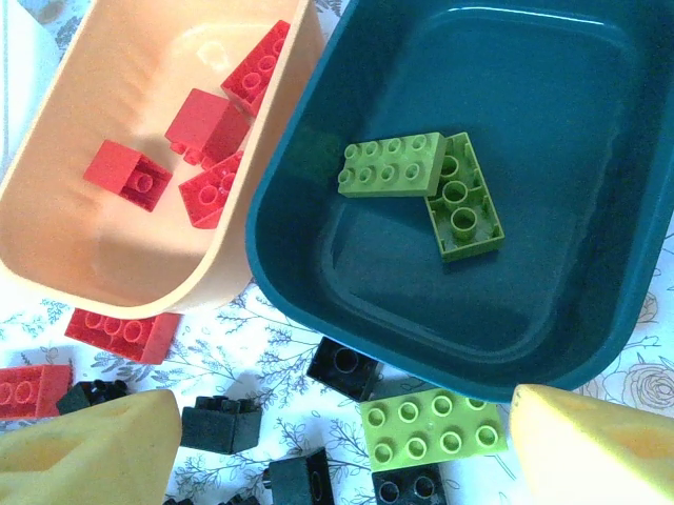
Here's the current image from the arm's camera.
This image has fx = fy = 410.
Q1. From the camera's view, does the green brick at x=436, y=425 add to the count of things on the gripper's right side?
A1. yes

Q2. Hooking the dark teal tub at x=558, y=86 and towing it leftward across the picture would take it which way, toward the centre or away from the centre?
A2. toward the centre

